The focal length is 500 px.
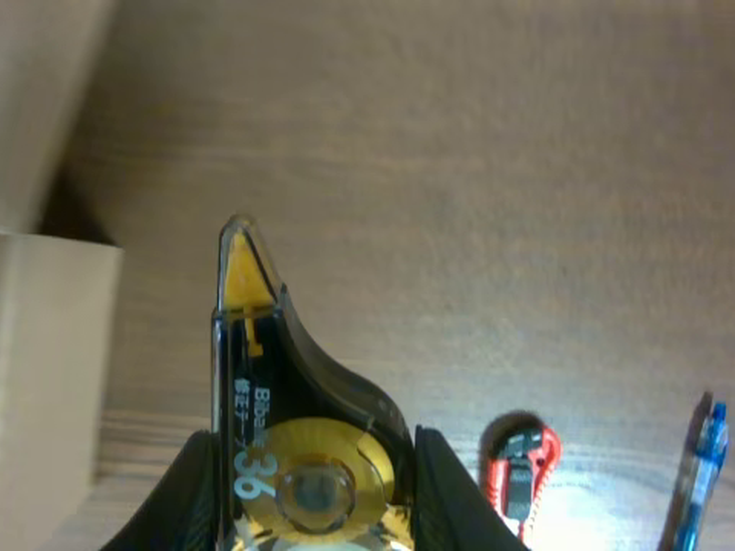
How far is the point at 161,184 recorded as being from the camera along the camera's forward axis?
0.260 m

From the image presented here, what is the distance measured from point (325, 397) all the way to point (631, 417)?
10.85 inches

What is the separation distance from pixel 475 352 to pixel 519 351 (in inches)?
1.01

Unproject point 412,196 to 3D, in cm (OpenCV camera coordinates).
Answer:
(2.4, -4.4, 28.0)

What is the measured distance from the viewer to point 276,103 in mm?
269

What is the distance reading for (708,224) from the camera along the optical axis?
0.306 metres

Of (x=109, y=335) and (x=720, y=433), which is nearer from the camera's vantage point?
(x=109, y=335)

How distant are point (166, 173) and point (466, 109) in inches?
6.70

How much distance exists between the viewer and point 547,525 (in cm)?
29.4

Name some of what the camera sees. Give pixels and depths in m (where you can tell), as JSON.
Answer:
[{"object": "small yellow-and-dark tape dispenser", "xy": [308, 462], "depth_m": 0.081}, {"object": "blue pen", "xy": [703, 467], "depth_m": 0.305}, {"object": "box wall", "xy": [39, 384]}]

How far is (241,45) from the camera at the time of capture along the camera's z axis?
265 millimetres

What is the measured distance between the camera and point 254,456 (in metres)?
0.082

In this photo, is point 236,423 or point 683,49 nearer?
point 236,423

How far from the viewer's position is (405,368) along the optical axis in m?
0.281

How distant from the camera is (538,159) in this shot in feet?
0.954

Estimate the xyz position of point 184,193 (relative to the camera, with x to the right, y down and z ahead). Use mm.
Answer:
(-100, -45, 262)

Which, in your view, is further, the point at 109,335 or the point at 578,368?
the point at 578,368
